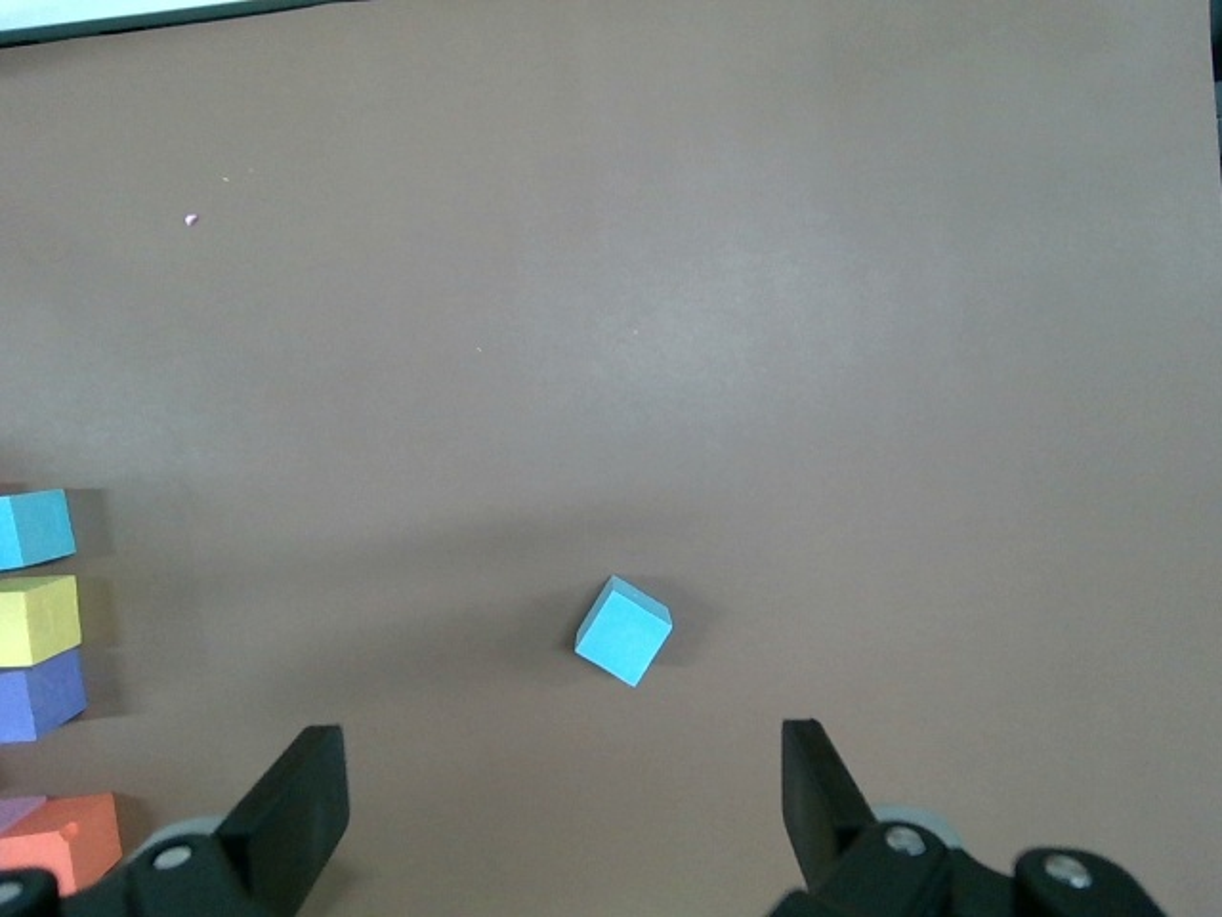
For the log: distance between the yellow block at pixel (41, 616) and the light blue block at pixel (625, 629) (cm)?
Best guess: 49.0 cm.

